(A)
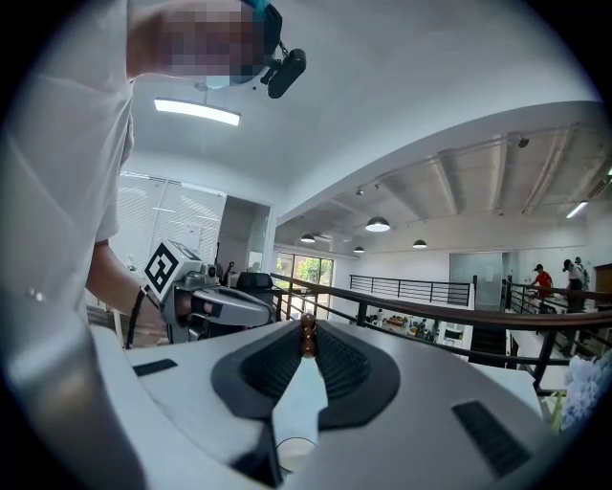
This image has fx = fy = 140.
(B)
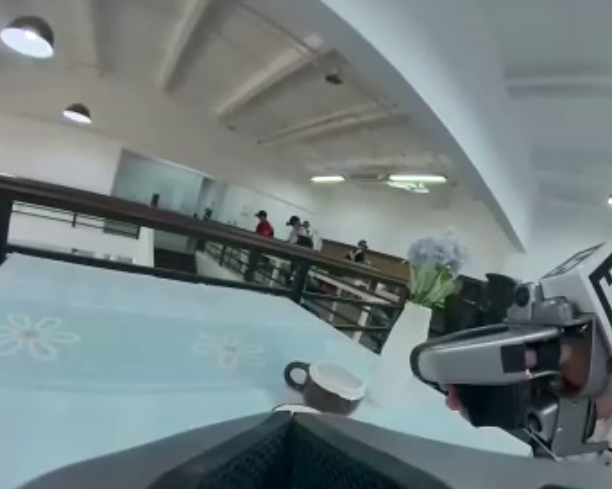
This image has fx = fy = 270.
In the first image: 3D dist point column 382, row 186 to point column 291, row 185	2.45 m.
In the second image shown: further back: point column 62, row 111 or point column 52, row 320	Point column 62, row 111.
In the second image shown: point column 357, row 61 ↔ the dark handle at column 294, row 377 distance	1.75 m.
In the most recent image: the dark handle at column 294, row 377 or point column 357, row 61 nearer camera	The dark handle at column 294, row 377.
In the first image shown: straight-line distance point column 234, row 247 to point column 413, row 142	4.89 m.
